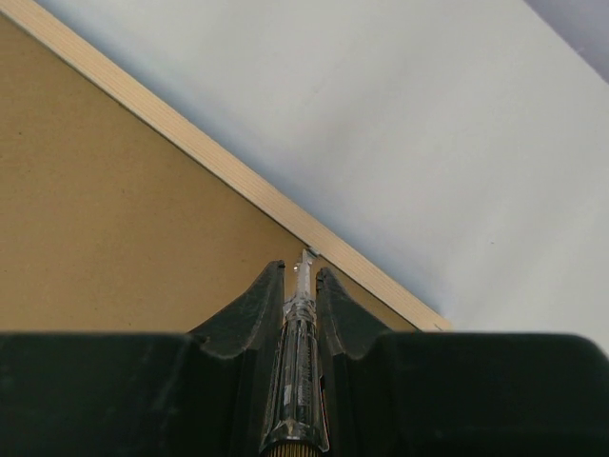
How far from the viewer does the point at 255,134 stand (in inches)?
9.22

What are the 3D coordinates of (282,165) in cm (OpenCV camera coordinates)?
(-1.5, -4.0, 23.7)

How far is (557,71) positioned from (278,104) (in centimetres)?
20.4

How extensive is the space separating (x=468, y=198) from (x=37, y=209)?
0.887 feet

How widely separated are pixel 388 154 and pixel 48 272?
220 mm

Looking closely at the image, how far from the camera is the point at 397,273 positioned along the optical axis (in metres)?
0.251

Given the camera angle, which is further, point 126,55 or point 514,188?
point 514,188

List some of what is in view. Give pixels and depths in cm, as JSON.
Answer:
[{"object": "thin rod", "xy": [302, 314], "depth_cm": 12.2}]

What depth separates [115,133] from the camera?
0.216 m

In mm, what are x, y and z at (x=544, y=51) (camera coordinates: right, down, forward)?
(171, -126, 264)

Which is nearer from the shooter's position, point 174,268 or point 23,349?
point 23,349

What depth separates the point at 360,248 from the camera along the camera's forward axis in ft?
0.809

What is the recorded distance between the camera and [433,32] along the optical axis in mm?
250

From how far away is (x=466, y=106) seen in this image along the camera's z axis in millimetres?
255

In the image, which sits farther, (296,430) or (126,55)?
(126,55)

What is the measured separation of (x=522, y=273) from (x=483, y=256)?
0.111 ft

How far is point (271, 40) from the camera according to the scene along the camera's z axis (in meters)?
0.234

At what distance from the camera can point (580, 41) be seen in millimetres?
265
